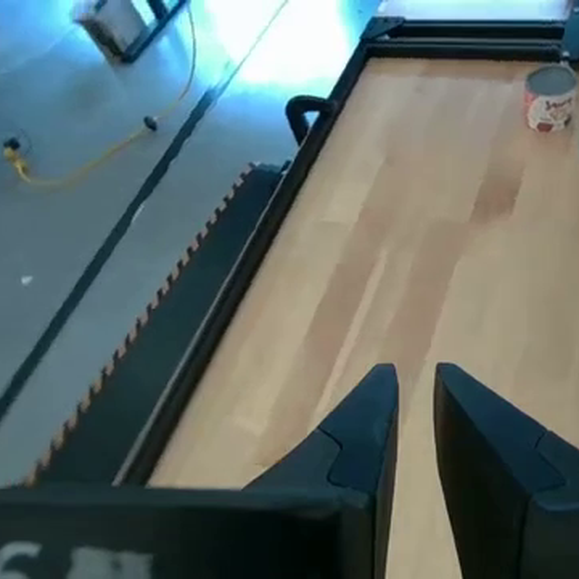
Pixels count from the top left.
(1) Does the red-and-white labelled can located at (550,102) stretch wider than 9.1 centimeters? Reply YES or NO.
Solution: NO
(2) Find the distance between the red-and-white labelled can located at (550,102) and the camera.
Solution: Around 65.0 centimeters
